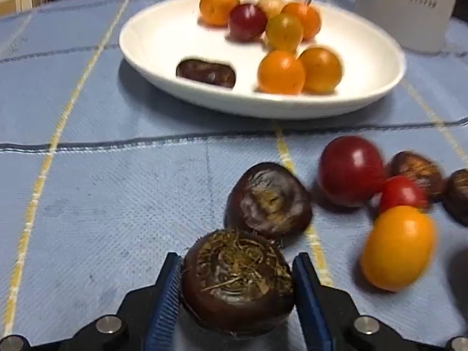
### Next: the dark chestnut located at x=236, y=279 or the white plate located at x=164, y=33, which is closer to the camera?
The dark chestnut

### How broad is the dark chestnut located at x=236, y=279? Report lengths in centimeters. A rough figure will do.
4 cm

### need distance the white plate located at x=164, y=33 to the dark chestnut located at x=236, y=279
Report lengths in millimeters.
282 mm

